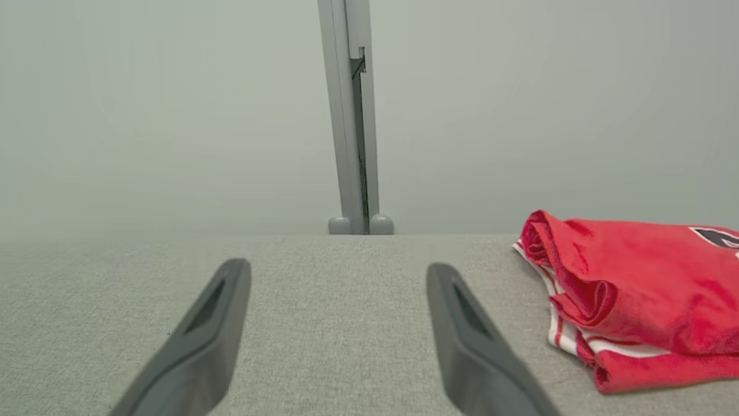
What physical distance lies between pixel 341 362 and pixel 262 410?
0.058 metres

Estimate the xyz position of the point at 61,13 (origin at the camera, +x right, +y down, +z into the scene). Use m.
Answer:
(-0.457, -0.290, 0.653)

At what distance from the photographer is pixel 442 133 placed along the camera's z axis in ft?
2.192

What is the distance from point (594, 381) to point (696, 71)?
0.513 m

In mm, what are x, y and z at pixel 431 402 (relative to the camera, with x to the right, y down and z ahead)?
(35, 111, 248)

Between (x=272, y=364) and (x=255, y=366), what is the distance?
11 millimetres

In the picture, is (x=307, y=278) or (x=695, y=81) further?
(x=695, y=81)

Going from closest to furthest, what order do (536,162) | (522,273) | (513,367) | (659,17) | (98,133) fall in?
(513,367), (522,273), (659,17), (536,162), (98,133)

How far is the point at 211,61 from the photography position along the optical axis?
2.164 feet

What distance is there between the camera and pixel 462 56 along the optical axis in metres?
0.619

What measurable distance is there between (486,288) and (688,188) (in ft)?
1.593

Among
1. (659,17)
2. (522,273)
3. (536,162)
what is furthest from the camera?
(536,162)

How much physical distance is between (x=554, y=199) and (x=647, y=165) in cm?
12.8

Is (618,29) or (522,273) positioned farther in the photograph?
(618,29)

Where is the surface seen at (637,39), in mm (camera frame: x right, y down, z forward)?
(331, -207, 586)

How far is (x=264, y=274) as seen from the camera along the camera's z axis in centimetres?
38.6

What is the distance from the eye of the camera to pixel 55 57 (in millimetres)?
684

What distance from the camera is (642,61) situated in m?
0.594

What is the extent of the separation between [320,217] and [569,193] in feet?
1.270

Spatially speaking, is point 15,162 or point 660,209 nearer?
point 660,209

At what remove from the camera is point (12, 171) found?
78.9 centimetres

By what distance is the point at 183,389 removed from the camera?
0.068 metres

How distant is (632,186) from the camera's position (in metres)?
0.667
